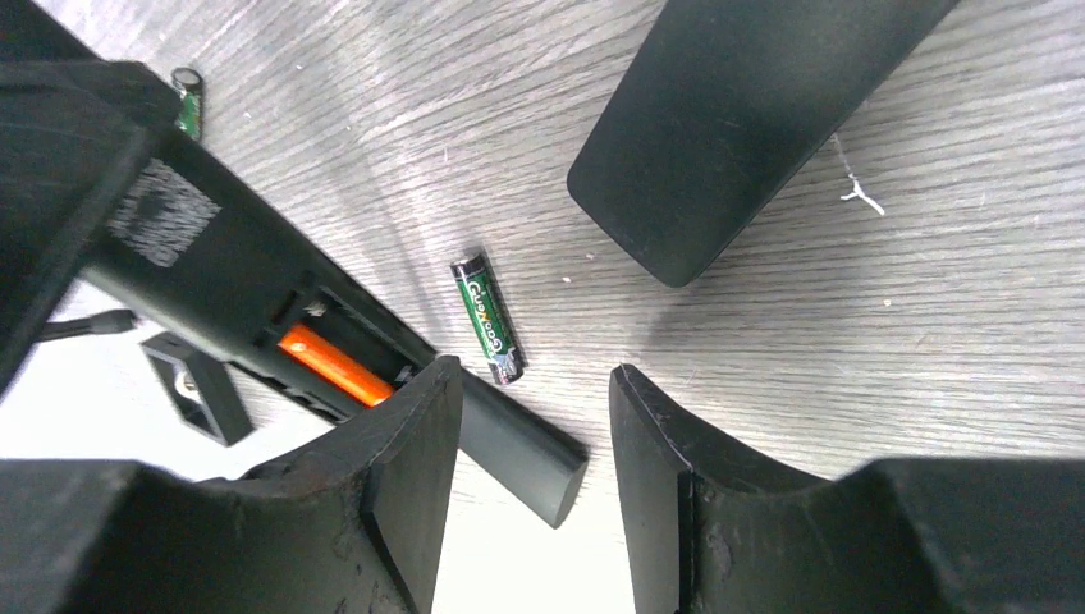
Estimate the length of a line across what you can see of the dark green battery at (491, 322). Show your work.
Real span ≈ 4.3 cm
Opposite edges: (467, 259), (513, 381)
Span in the image = sqrt((513 - 467)^2 + (381 - 259)^2) = 130 px
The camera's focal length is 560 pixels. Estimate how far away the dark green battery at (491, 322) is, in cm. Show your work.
Depth = focal length * real span / span in the image = 560 * 4.3 / 130 = 18.5 cm
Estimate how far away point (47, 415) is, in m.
0.619
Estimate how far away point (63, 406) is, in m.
0.629
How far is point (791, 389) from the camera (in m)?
0.133
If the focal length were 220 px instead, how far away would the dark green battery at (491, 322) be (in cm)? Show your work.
Depth = focal length * real span / span in the image = 220 * 4.3 / 130 = 7.3 cm
